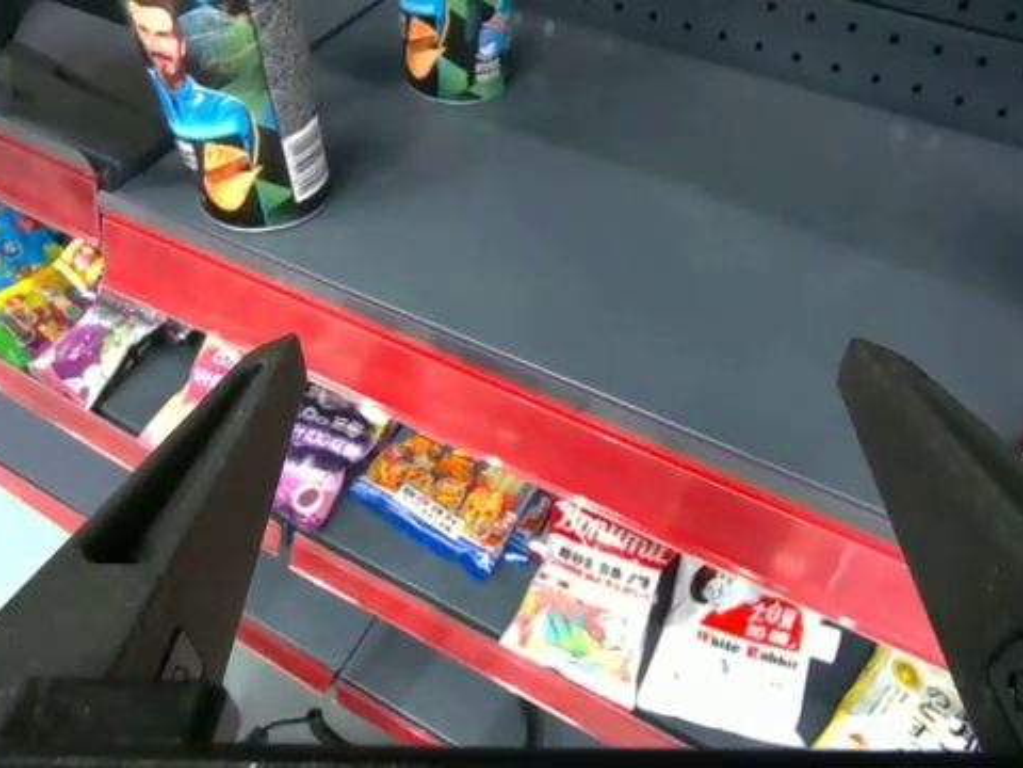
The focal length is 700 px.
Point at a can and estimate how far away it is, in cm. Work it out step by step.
Location: (226, 50)
Opposite edges: (168, 120), (313, 96)
Span in pixels = √((313 − 168)² + (120 − 96)²) = 147 px
True span ≈ 5.8 cm
Depth = focal length × true span ÷ span in pixels = 700 × 5.8 ÷ 147 = 27.6 cm
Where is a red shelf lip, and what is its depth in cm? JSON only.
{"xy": [727, 523], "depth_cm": 26.2}
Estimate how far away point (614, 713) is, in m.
0.596
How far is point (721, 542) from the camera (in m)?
0.266
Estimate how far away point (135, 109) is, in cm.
39.1
